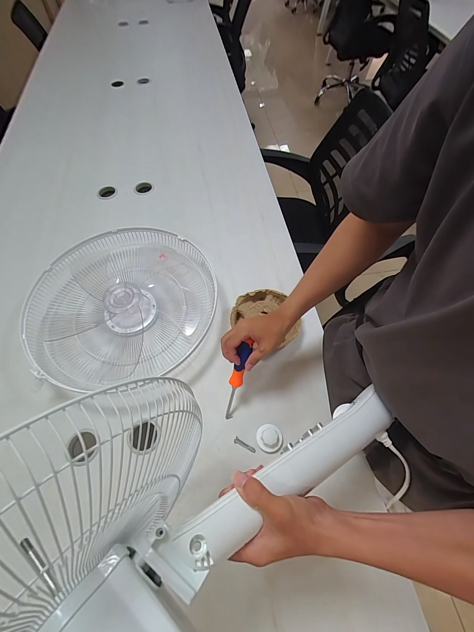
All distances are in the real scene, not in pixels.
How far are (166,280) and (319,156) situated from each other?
30.13 inches

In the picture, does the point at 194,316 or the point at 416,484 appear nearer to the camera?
the point at 416,484

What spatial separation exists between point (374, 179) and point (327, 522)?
1.198ft

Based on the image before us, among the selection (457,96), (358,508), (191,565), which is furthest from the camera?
(358,508)

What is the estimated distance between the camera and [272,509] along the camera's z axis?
28.2cm

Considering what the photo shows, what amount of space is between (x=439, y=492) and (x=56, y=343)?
29.73 inches

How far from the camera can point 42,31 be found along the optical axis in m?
1.39

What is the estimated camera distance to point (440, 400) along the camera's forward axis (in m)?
0.28

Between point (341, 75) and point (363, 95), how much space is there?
1.80 metres

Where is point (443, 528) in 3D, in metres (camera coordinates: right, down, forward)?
(0.209, 0.215, 0.283)

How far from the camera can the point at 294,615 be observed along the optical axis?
1.520 feet

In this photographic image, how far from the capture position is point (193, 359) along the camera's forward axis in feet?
2.16

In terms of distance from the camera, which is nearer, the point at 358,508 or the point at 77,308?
the point at 358,508

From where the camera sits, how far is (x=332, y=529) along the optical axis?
0.29m

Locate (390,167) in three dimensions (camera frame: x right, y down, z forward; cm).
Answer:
(15.1, -14.5, 27.3)

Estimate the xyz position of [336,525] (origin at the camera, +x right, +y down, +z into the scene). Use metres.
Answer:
(0.105, 0.220, 0.293)

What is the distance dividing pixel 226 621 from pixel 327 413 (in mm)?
380

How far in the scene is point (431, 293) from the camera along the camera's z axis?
268mm

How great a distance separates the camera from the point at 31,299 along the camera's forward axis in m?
0.66

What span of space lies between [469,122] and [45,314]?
0.80m

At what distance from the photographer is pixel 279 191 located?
5.949 feet

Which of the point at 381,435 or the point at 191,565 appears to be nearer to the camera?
the point at 191,565

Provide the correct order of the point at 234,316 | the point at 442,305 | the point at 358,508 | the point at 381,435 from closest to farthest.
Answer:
the point at 442,305
the point at 381,435
the point at 358,508
the point at 234,316
